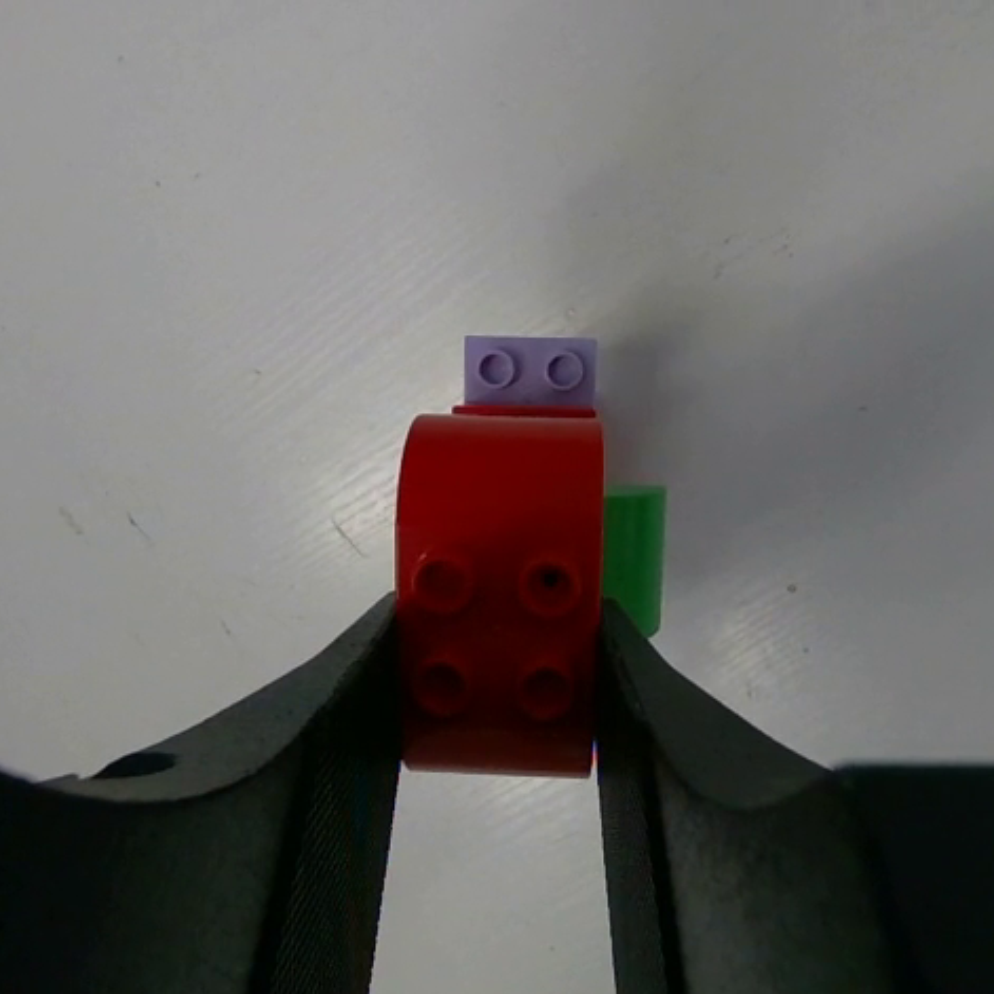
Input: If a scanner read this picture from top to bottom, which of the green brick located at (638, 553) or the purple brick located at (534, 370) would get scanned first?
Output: the purple brick
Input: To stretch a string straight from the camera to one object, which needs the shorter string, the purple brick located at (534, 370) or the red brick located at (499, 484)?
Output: the red brick
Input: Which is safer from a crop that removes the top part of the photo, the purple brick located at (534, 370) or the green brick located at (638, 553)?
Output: the green brick
